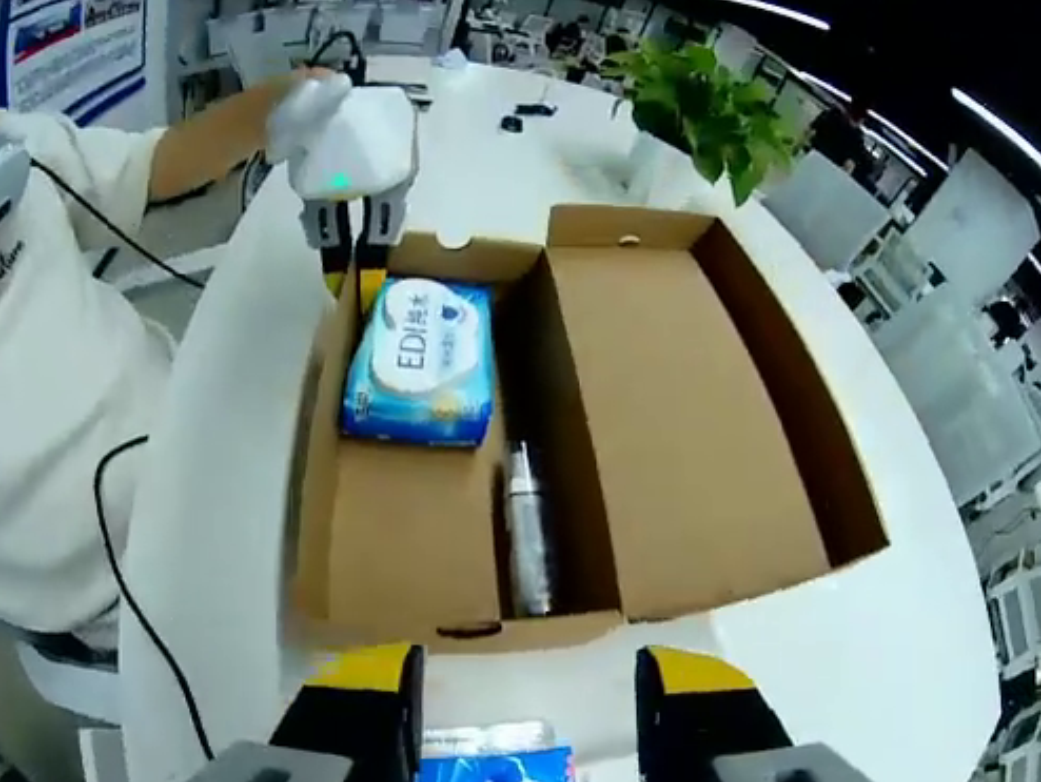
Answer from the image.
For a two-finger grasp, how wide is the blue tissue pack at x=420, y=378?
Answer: 96 mm
